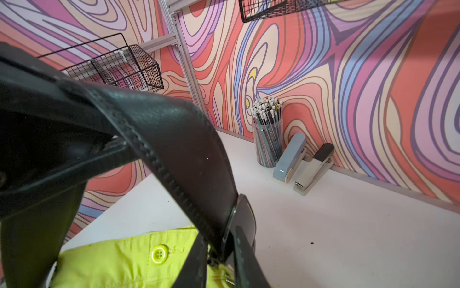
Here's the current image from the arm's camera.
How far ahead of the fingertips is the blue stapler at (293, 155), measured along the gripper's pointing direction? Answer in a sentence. I'd say 33.4 cm.
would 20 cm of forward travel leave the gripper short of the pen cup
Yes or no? Yes
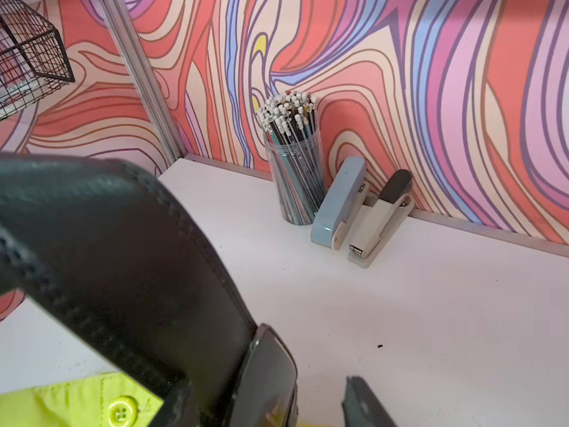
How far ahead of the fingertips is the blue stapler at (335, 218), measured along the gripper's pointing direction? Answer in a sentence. I'd say 38.0 cm.
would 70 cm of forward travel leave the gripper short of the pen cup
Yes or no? No
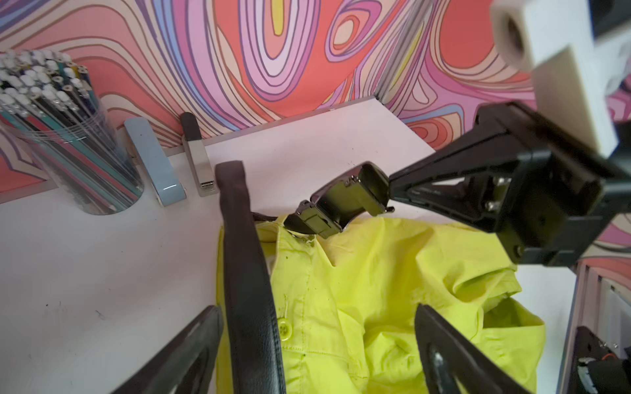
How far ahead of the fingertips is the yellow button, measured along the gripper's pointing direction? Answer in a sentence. I'd say 4.6 cm.
